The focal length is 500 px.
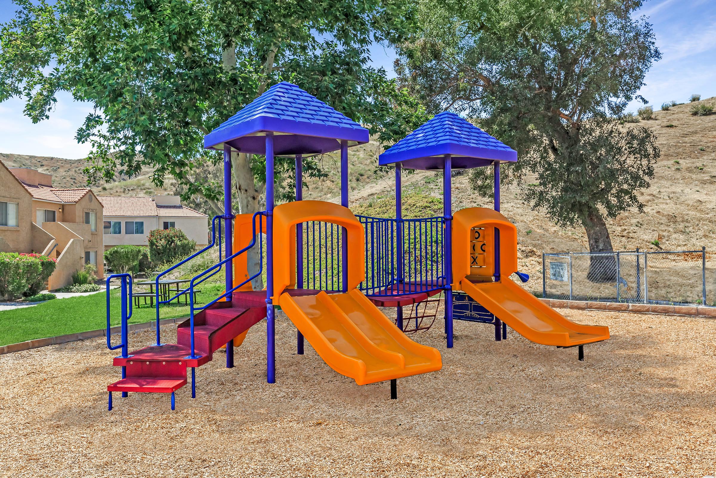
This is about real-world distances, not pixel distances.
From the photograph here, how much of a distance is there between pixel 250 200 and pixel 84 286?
14.3 m

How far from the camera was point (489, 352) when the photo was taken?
9094 mm

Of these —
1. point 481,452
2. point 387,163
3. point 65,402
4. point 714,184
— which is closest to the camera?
point 481,452

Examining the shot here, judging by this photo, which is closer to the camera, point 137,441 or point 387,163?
point 137,441

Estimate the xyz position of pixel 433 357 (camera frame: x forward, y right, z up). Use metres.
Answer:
(6.72, 1.02, -1.59)

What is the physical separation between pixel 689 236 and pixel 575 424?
27.9 meters

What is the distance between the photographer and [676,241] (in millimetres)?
27750

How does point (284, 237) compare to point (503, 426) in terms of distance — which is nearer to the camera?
point (503, 426)

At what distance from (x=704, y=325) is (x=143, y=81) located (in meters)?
13.9

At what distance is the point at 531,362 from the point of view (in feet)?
27.1

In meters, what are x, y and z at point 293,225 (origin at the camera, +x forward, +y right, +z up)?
(7.89, -1.02, 0.21)

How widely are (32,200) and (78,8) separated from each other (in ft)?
55.4

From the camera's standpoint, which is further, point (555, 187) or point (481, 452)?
point (555, 187)

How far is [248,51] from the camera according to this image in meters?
16.3

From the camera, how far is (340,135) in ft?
25.2

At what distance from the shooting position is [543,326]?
8.46 metres

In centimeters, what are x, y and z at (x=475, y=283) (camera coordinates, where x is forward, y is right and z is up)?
(954, 224, -86)

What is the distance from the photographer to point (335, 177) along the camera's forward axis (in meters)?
62.2

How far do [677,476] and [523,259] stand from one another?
20838 millimetres

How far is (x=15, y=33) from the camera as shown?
1482 centimetres

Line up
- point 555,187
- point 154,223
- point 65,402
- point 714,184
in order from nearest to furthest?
point 65,402, point 555,187, point 714,184, point 154,223

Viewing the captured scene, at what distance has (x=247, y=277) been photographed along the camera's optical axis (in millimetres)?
9047

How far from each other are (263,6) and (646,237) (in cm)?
2558
